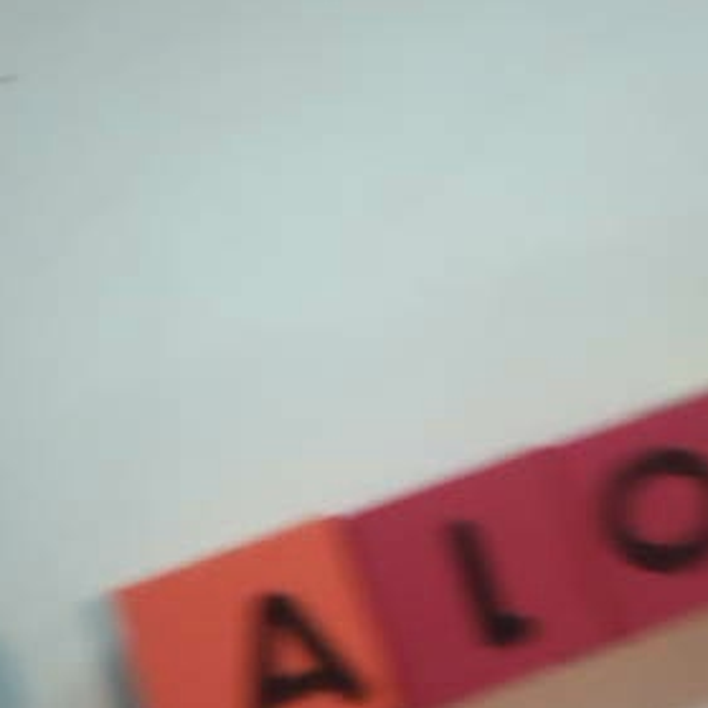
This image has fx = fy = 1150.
[request] If the image were rotated 180 degrees, which side would the pink block at [470, 562] be on, right or left?
[reply] left
[request] Suppose an object were set at the exact midpoint of the pink block at [470, 562] and the orange block at [257, 643]. Would it show up right of the pink block at [470, 562] in the image?
[reply] no
